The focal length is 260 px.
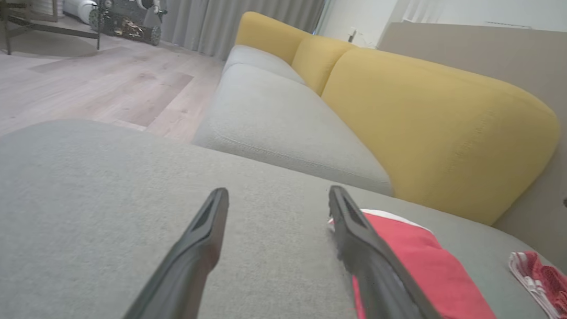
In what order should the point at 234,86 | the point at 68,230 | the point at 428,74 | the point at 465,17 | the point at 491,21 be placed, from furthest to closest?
the point at 465,17 > the point at 491,21 > the point at 234,86 > the point at 428,74 > the point at 68,230

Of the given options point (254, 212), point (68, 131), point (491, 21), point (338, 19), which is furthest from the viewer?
point (338, 19)

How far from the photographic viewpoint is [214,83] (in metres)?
2.309

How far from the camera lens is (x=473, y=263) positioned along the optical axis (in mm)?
383

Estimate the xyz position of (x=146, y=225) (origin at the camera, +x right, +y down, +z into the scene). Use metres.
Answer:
(-0.134, 0.065, 0.242)

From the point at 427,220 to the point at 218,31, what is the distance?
3.615m

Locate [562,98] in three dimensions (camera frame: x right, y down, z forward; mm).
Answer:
(790, -174, 709)

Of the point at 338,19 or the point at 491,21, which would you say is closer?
the point at 491,21

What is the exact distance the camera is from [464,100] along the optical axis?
661 millimetres

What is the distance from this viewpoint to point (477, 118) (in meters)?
0.621

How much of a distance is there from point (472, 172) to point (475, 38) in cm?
73.7

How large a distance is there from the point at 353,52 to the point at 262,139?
42.60 inches

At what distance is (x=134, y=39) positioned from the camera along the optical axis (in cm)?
275.0

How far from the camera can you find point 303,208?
1.173 feet

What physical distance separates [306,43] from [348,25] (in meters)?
0.417

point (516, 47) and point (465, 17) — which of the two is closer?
point (516, 47)

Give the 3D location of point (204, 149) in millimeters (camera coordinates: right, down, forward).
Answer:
(-138, -17, 446)

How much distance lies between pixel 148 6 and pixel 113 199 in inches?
130.98

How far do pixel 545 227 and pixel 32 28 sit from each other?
2.839 meters

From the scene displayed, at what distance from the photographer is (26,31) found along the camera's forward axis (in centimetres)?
178.8

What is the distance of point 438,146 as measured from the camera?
68.1 centimetres

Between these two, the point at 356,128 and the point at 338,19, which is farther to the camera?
the point at 338,19

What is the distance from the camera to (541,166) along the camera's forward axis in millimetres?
665
